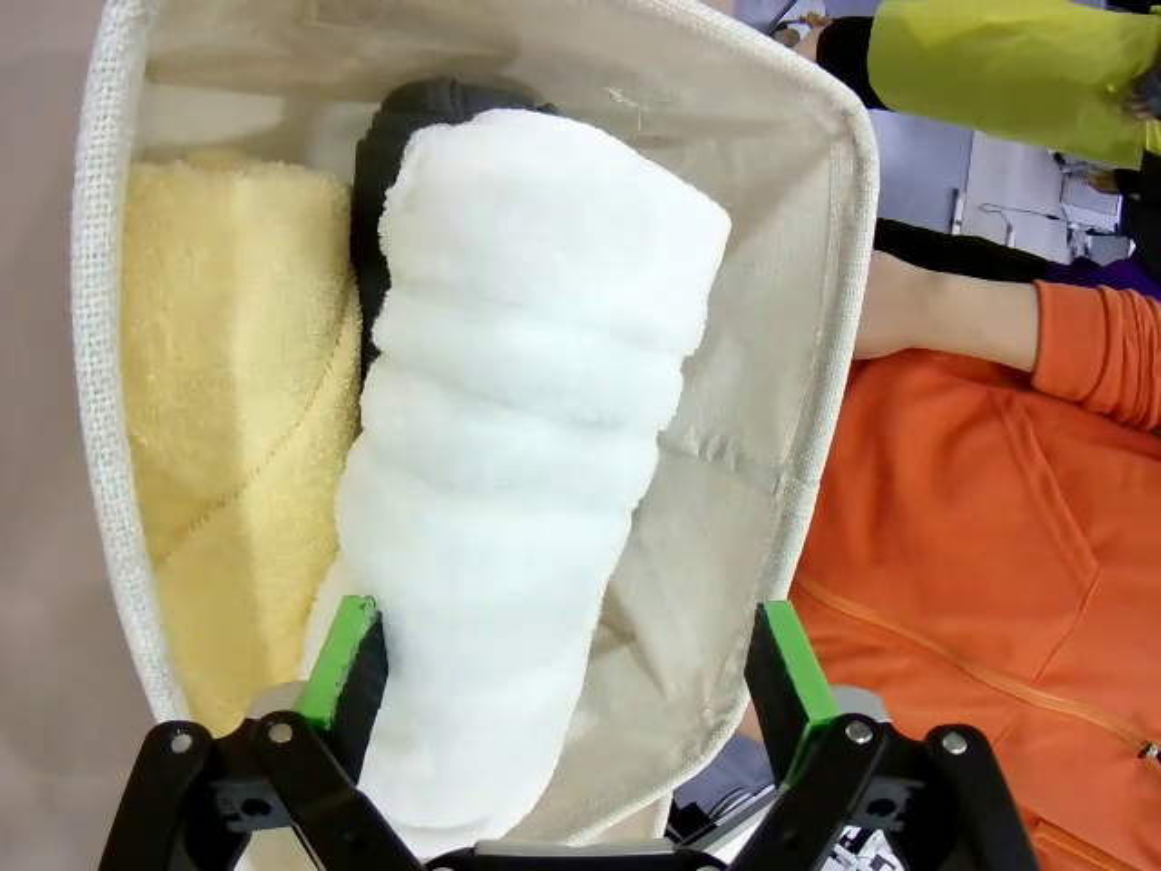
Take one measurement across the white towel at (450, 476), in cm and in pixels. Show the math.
True size ≈ 7.2 cm
Edge pixels: (352, 451), (629, 523)
Size in the image = √((629 - 352)² + (523 - 451)²) = 286 px
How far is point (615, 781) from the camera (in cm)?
26.0
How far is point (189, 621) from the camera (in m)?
0.17
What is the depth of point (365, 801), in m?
0.08
